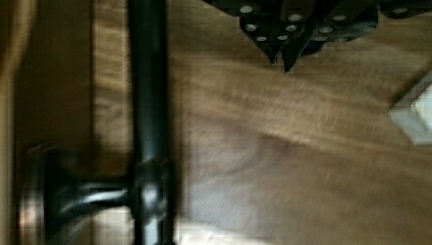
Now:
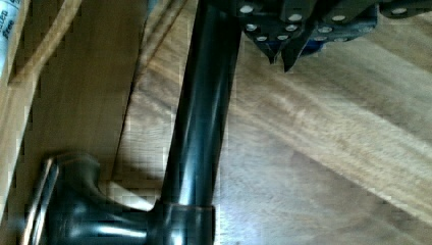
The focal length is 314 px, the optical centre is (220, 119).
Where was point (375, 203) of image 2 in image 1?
[263, 137]
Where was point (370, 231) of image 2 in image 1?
[263, 160]
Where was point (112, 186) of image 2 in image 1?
hidden
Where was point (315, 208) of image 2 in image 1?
[215, 154]
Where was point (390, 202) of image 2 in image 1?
[277, 136]
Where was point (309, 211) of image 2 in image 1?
[210, 158]
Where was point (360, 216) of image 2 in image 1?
[252, 151]
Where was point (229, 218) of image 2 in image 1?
hidden
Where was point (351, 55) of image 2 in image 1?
[217, 20]
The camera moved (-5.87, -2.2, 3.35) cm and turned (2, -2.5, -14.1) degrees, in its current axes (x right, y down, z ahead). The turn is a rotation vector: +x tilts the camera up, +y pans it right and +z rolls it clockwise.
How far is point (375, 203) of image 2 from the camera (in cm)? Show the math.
Match in image 1: (263, 137)
Lens distortion: small
Without the rotation = (263, 137) rotated by (-2, 2.5, 14.1) degrees = (270, 160)
Parallax in x = 270 - 375 = -105 px
Pixels from centre = 270 - 220 = 50 px
Depth = (focal length * move right - pixels from centre * move ahead) / parallax = (314 * (-5.87) - 50 * 3.35) / (-105) = (-1843.18 - 167.5) / (-105) = -2010.68 / (-105) = 19.1 cm
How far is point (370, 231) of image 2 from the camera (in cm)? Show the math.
Match in image 1: (263, 160)
Lens distortion: small
Without the rotation = (263, 160) rotated by (-2, 2.5, 14.1) degrees = (264, 182)
Parallax in x = 264 - 370 = -106 px
Pixels from centre = 264 - 220 = 44 px
Depth = (focal length * move right - pixels from centre * move ahead) / parallax = (314 * (-5.87) - 44 * 3.35) / (-106) = (-1843.18 - 147.4) / (-106) = -1990.58 / (-106) = 18.8 cm
